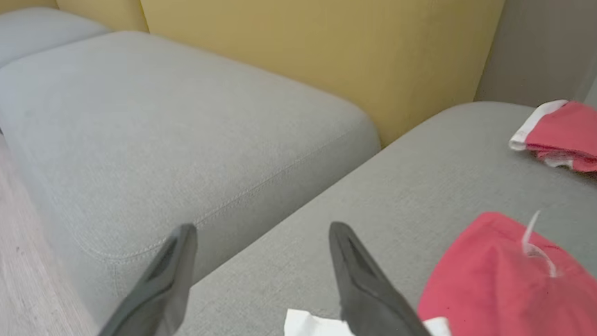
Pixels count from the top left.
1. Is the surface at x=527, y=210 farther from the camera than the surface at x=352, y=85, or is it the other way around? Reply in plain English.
Farther: the surface at x=352, y=85
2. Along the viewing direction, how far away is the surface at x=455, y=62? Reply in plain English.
27.0 inches, roughly.
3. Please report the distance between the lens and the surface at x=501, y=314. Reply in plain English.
8.5 inches from the camera.
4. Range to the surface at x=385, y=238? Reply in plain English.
I'd say 13.4 inches.
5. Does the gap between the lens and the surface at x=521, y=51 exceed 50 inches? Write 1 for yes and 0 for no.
0
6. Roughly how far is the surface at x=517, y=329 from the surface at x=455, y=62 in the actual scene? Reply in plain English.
Somewhere around 23.0 inches.
